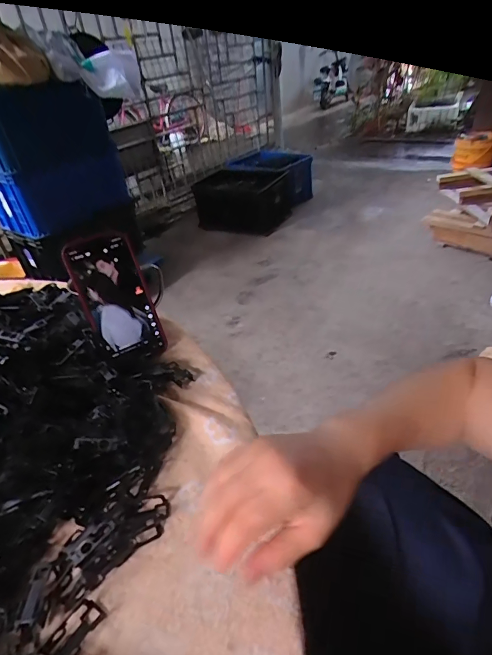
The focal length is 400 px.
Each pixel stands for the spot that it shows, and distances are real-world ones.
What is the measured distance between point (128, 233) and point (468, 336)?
60.69 inches

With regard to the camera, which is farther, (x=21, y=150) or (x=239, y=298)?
(x=239, y=298)

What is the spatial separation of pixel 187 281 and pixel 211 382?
4.615 feet

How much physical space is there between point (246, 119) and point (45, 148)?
32.04 inches

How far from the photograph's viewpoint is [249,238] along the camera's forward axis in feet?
7.45

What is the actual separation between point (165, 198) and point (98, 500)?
6.229 ft

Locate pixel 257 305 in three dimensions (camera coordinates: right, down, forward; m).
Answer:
(0.055, -0.101, 1.813)

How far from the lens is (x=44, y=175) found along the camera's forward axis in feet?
4.55

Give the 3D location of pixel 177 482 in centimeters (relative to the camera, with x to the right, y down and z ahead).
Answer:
(-6.3, 14.3, 36.2)

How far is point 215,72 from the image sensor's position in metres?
1.52

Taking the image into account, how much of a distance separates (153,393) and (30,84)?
4.124ft

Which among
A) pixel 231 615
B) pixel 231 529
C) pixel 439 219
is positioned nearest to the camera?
pixel 231 529

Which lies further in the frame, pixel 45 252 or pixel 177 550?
pixel 45 252

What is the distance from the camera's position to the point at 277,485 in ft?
0.82

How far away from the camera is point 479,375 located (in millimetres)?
398

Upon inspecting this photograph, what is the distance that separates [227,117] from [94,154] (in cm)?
62.4

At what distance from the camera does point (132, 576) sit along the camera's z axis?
0.987 ft

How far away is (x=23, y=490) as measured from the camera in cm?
32.8

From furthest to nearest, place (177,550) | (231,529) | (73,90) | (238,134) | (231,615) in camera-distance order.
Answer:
(238,134) → (73,90) → (177,550) → (231,615) → (231,529)

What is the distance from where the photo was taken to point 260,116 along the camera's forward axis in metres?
1.60

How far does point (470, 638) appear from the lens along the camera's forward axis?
353 millimetres

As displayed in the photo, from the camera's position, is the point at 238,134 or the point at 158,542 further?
the point at 238,134

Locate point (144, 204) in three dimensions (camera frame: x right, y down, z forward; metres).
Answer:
(-0.517, -0.625, 2.011)
